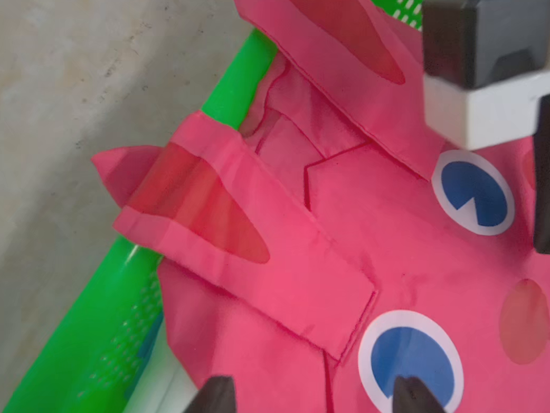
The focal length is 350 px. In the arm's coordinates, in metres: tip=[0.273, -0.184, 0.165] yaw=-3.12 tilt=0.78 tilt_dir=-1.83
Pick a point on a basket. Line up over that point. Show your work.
Basket: at (69, 388)
Spot straight below the gripper: (267, 350)
Gap right in the image ≈ -0.074 m
Gap up in the image ≈ -0.012 m
Image right, in the arm's axes = (cos(yaw), sin(yaw)) = (cos(-3.12), sin(-3.12)) = (-1.000, -0.022)
Image up, in the arm's axes = (-sin(yaw), cos(yaw)) = (0.022, -1.000)
Move = gap right × image right + gap up × image up = -0.074 × (-1.000, -0.022) + (-0.012) × (0.022, -1.000) = (0.074, 0.014) m
New position = tip + move = (0.273, -0.184) + (0.074, 0.014) = (0.347, -0.170) m
Length of the move = √(0.074² + 0.014²) = 0.075 m
Already lined up (within 0.02 m)? 0.075 ≥ 0.02, so no
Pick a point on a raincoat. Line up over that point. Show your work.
Raincoat: at (388, 245)
Spot straight below the gripper: (267, 350)
Gap right in the image ≈ 0.065 m
Gap up in the image ≈ 0.043 m
Image right, in the arm's axes = (cos(yaw), sin(yaw)) = (cos(-3.12), sin(-3.12)) = (-1.000, -0.022)
Image up, in the arm's axes = (-sin(yaw), cos(yaw)) = (0.022, -1.000)
Move = gap right × image right + gap up × image up = 0.065 × (-1.000, -0.022) + 0.043 × (0.022, -1.000) = (-0.064, -0.044) m
New position = tip + move = (0.273, -0.184) + (-0.064, -0.044) = (0.209, -0.228) m
Length of the move = √((-0.064)² + (-0.044)²) = 0.078 m
Already lined up (within 0.02 m)? 0.078 ≥ 0.02, so no
